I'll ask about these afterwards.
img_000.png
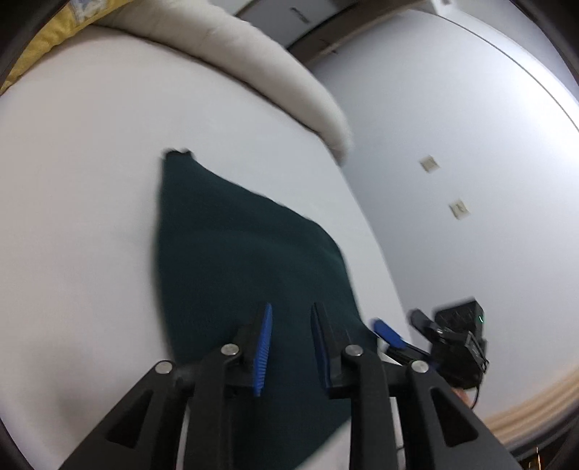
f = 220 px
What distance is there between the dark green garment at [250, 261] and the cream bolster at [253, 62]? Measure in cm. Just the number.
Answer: 52.7
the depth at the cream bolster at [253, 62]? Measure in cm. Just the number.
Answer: 40.7
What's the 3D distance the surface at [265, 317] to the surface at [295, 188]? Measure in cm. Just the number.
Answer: 30.3
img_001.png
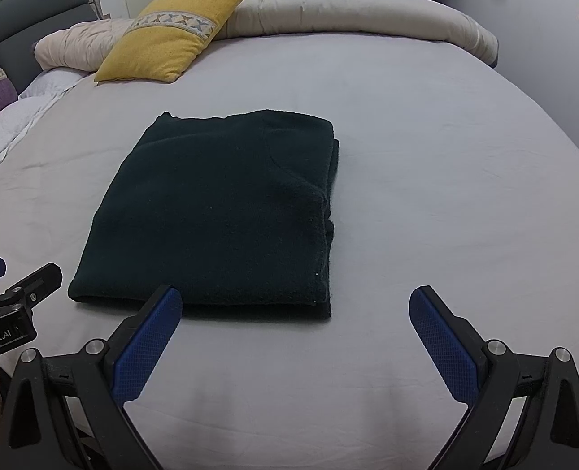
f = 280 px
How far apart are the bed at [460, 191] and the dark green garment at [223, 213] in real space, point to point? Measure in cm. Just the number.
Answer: 23.0
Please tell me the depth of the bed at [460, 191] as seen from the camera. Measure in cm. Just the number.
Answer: 24.1
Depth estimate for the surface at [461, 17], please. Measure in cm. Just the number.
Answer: 53.5
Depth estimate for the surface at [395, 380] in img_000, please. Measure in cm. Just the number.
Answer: 6.3
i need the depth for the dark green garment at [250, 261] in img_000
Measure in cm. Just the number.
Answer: 20.3
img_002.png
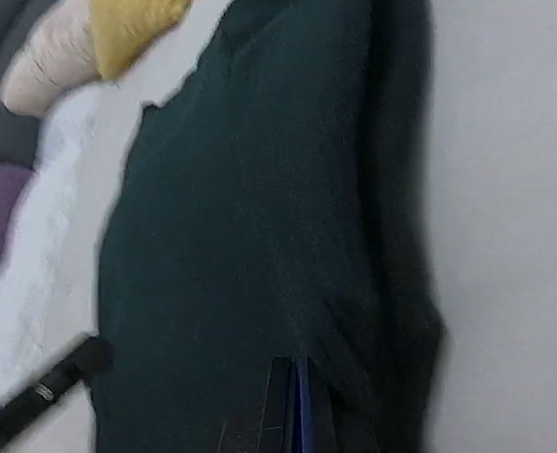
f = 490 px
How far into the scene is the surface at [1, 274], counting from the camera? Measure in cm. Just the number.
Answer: 116.6
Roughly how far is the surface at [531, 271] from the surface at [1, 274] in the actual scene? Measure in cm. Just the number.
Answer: 134.1
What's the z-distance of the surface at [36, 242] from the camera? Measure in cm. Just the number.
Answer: 106.7
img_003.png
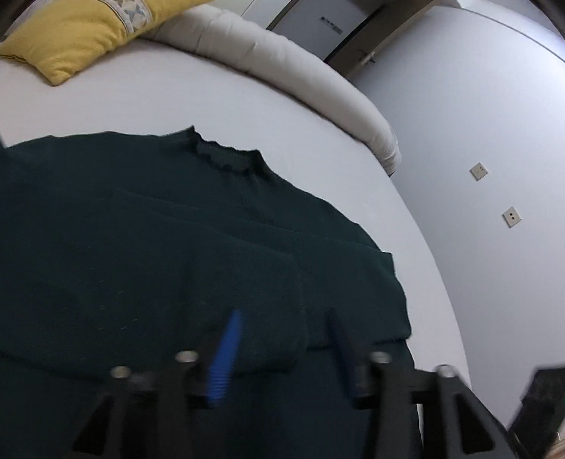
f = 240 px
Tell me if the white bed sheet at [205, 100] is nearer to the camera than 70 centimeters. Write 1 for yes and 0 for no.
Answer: 1
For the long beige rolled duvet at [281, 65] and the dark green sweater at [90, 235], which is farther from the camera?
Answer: long beige rolled duvet
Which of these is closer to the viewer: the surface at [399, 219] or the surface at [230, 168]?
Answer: surface at [230, 168]
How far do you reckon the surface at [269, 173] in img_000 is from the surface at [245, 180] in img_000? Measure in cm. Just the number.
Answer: 6.6
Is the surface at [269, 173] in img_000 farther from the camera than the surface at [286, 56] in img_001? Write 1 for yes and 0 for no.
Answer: 0
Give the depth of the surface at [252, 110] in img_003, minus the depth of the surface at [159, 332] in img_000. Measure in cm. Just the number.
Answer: 27.4
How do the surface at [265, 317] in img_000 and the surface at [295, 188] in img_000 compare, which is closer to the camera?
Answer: surface at [265, 317] in img_000
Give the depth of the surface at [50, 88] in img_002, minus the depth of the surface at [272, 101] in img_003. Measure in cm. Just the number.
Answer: 68.1
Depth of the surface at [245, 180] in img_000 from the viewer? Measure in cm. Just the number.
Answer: 28.5
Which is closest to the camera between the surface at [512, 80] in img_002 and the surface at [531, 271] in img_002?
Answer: surface at [531, 271] in img_002
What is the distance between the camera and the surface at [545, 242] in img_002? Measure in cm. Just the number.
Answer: 10.2
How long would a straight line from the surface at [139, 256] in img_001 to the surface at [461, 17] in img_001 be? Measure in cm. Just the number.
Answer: 102.0
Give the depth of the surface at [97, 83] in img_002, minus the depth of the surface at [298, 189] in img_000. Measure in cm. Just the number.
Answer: 80.3
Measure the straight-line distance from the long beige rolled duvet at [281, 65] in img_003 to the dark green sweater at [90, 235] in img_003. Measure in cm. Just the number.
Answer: 60.4
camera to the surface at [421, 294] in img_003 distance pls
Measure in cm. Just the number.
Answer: 36.5
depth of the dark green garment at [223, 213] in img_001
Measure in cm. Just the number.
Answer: 20.9
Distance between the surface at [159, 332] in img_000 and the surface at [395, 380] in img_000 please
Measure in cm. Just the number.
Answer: 14.4
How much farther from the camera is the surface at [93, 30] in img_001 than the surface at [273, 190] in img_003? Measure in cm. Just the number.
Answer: 42.2
